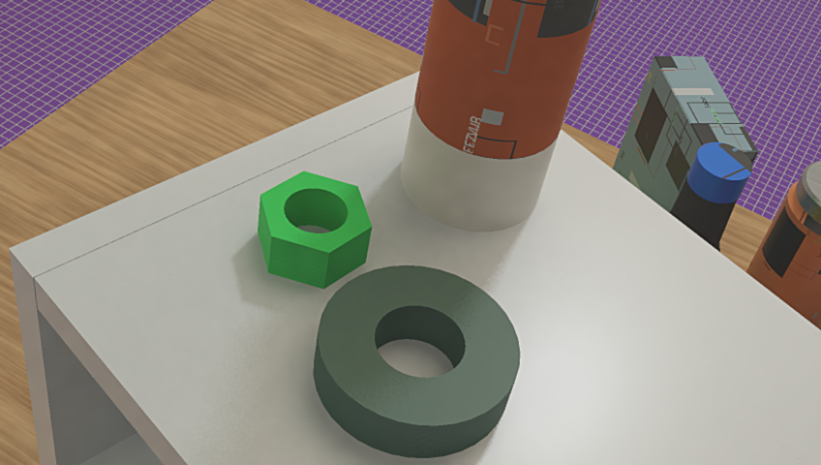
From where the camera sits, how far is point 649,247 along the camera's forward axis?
1.546 ft

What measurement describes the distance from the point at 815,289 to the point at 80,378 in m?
0.501

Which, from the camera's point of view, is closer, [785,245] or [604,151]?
[785,245]

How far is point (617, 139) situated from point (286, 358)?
200.5 centimetres

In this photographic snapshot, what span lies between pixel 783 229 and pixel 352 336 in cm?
45.3

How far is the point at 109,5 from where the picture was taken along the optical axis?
7.866ft

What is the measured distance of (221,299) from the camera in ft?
1.368

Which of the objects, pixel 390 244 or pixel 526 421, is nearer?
pixel 526 421

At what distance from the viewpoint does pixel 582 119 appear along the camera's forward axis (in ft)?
7.758

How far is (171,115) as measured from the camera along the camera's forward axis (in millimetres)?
910

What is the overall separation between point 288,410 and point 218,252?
7.7cm

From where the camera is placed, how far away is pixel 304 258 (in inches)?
16.49

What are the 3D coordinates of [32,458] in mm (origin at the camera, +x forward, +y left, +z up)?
(675, 226, -135)

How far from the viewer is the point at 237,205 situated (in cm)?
45.2

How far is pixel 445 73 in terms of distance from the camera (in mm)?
419

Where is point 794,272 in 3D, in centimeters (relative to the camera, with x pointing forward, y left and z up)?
(75.7, -25.7, -2.7)

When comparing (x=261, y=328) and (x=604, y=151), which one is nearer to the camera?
(x=261, y=328)

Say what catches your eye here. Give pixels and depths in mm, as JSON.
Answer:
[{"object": "nut", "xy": [318, 210], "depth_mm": 445}]
